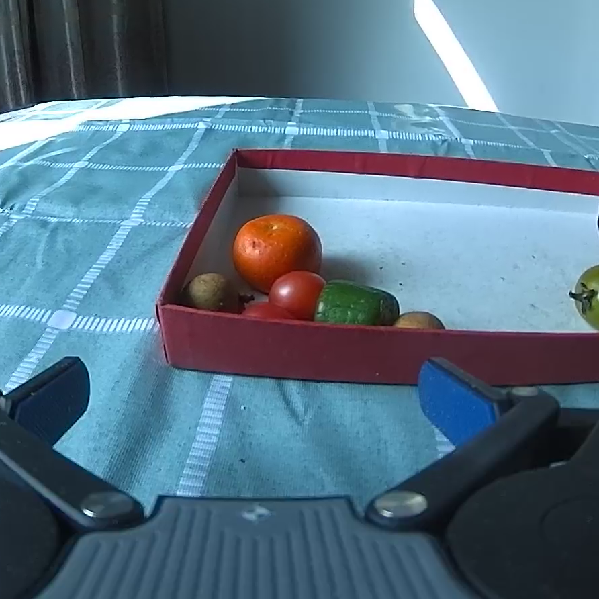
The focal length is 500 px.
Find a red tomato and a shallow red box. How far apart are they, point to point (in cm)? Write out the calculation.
Red tomato: pixel (297, 291), depth: about 21.3 cm
Shallow red box: pixel (495, 243), depth: about 29.5 cm
Offset in the image plane: about 13.7 cm
Depth offset = 29.5 - 21.3 = 8.2 cm
Total distance = sqrt(offset in the image plane^2 + depth offset^2) = sqrt(13.7^2 + 8.2^2) = 16.0 cm
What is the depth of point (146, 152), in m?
0.446
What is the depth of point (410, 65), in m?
1.074
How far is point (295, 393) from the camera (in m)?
0.195
